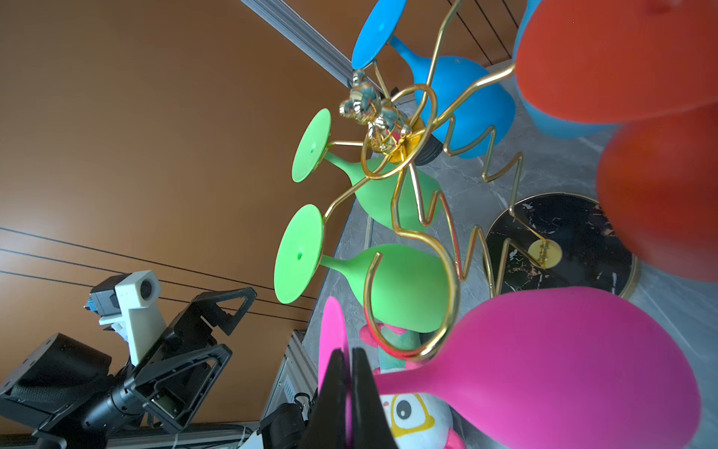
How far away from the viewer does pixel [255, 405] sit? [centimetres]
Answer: 75.9 cm
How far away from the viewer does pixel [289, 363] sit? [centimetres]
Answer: 73.2 cm
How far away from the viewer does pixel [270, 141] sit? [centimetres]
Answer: 66.5 cm
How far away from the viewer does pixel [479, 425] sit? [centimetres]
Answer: 12.0 cm
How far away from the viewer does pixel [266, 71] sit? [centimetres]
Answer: 63.5 cm
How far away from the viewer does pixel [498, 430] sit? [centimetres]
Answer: 11.5 cm
